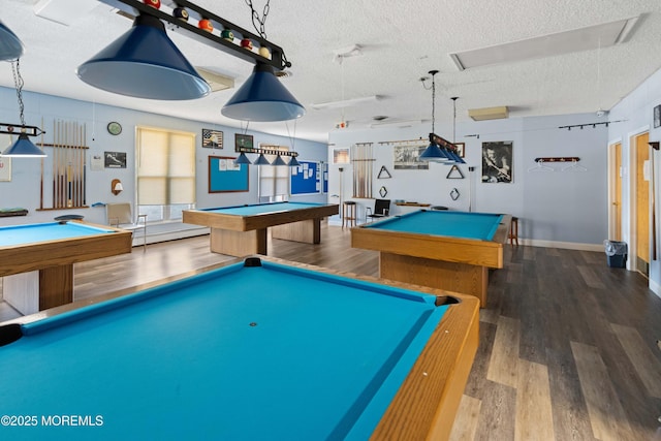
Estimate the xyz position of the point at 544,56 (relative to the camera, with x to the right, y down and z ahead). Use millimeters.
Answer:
(2270, -1739, 3535)

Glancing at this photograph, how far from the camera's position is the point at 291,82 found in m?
4.56

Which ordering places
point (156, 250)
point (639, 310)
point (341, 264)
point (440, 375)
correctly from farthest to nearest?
point (156, 250) → point (341, 264) → point (639, 310) → point (440, 375)

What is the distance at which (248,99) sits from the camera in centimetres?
151

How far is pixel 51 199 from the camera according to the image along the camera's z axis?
5.57 m

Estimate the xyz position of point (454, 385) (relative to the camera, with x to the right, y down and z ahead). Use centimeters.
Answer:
(38, 50, 101)

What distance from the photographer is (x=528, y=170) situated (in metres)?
6.81

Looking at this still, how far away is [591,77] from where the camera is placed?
427 centimetres

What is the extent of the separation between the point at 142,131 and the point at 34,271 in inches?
180

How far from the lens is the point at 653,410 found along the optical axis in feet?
6.36

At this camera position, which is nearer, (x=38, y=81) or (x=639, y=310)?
(x=639, y=310)

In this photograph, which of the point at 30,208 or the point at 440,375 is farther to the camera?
the point at 30,208

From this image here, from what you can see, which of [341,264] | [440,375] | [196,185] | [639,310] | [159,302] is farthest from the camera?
[196,185]

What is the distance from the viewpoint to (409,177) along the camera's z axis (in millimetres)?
8219

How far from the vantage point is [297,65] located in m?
3.92

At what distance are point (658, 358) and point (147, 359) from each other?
11.1 ft

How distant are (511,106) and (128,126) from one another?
7192 millimetres

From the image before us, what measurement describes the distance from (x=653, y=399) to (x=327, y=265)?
3.74 meters

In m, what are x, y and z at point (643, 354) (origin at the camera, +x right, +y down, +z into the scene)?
(2.38, 1.02, 2.53)

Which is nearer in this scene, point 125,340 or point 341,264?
point 125,340

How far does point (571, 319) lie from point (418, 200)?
203 inches

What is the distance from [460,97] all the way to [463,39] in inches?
91.5

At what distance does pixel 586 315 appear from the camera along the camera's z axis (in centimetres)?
327
